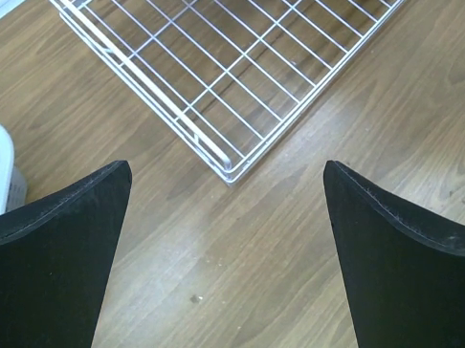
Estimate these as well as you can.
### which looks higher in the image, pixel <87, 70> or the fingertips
pixel <87, 70>

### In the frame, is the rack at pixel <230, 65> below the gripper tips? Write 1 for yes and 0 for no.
0

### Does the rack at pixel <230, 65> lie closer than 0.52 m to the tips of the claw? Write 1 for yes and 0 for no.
1

